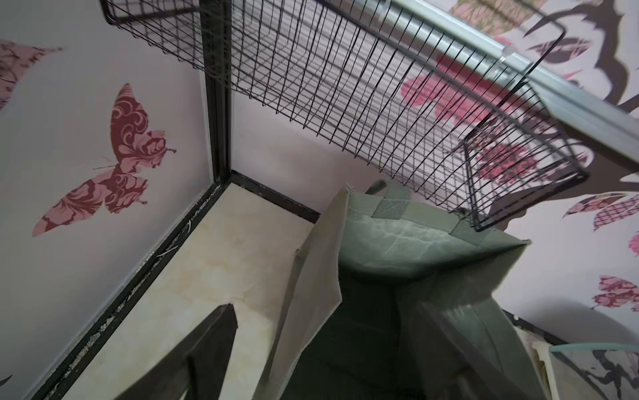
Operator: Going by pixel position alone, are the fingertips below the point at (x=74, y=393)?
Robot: no
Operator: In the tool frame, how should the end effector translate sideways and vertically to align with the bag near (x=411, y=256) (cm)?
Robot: 13.2 right, 13.9 down
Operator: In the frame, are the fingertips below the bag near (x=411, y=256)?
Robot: yes
